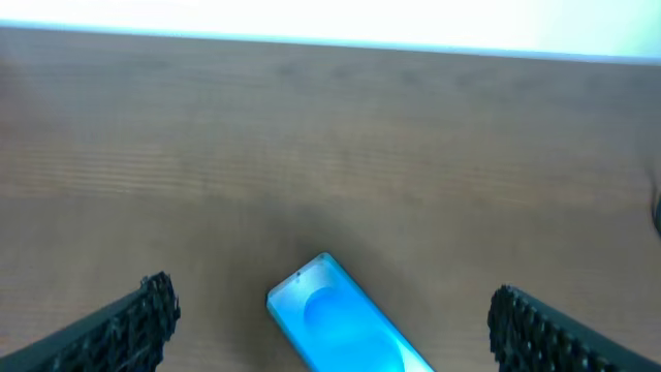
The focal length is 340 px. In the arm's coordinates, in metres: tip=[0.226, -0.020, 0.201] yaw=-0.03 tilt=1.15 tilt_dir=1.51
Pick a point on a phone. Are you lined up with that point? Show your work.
Phone: pixel (341, 332)
Spot straight below the gripper: below the picture
Gap right in the picture ≈ 0.023 m
Gap up in the picture ≈ 0.051 m
Picture right, in the arm's axes = (cos(yaw), sin(yaw)) = (cos(-0.03), sin(-0.03)) = (1.000, -0.030)
Picture up, in the arm's axes = (-sin(yaw), cos(yaw)) = (0.030, 1.000)
Move = gap right × picture right + gap up × picture up = 0.023 × (1.000, -0.030) + 0.051 × (0.030, 1.000) = (0.025, 0.050) m
Goal = tip + move = (0.226, -0.020) + (0.025, 0.050) = (0.251, 0.030) m
Distance to move = √(0.025² + 0.050²) = 0.056 m
Lined up (within 0.02 m)? 0.056 ≥ 0.02, so no
